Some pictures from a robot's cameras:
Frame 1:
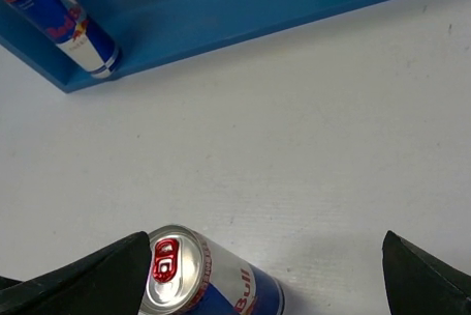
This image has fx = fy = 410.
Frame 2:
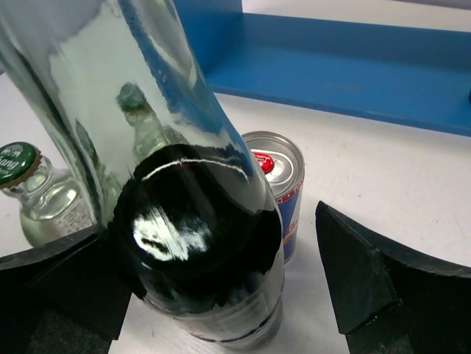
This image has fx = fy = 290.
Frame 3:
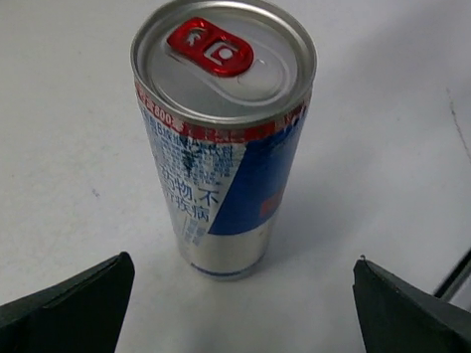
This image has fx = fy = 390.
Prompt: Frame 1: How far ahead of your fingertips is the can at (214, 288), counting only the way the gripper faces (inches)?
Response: roughly 0.9 inches

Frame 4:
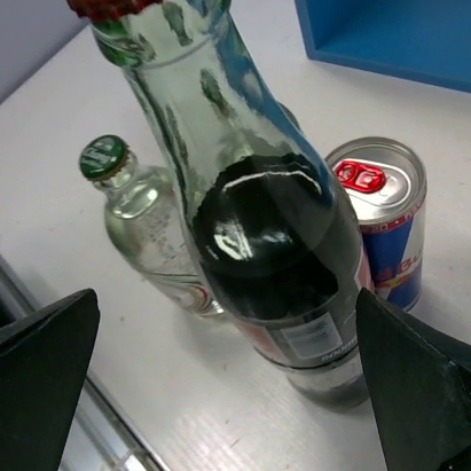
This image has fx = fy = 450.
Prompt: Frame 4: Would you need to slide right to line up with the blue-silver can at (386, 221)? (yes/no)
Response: yes

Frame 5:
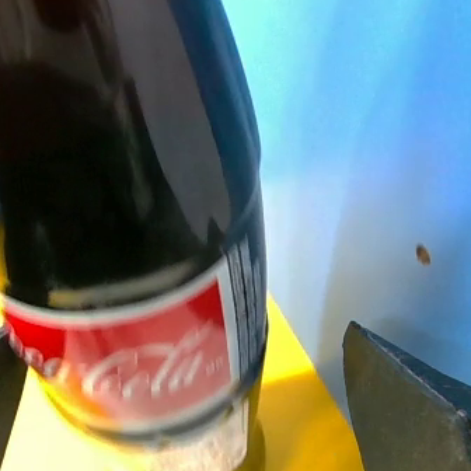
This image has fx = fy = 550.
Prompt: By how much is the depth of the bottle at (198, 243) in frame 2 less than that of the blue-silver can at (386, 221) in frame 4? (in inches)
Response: 4.8 inches

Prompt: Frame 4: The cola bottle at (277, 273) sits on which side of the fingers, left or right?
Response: right

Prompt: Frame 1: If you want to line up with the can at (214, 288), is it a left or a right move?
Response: left

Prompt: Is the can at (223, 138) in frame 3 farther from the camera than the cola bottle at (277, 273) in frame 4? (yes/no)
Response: no

